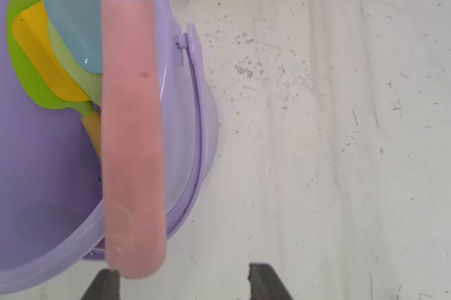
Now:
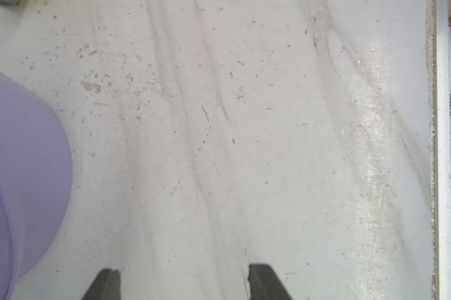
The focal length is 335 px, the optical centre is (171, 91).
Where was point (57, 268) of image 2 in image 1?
[191, 220]
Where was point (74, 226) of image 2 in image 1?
[210, 189]
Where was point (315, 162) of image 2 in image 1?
out of view
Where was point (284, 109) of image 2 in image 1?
[448, 131]
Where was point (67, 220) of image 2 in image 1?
[205, 182]
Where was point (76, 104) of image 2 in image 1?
[226, 85]
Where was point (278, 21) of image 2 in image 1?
out of view
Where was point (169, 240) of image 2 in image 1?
[298, 226]
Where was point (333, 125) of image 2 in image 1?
out of view
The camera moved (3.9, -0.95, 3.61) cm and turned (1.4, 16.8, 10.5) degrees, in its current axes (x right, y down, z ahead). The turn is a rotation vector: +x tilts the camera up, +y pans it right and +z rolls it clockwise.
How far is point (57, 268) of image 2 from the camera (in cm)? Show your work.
Match in image 1: (191, 220)
Lens distortion: small, but non-square pixels can throw off triangulation
Depth ≈ 25.9 cm
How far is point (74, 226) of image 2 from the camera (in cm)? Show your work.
Match in image 1: (210, 189)
Lens distortion: small, but non-square pixels can throw off triangulation
Depth ≈ 26.4 cm
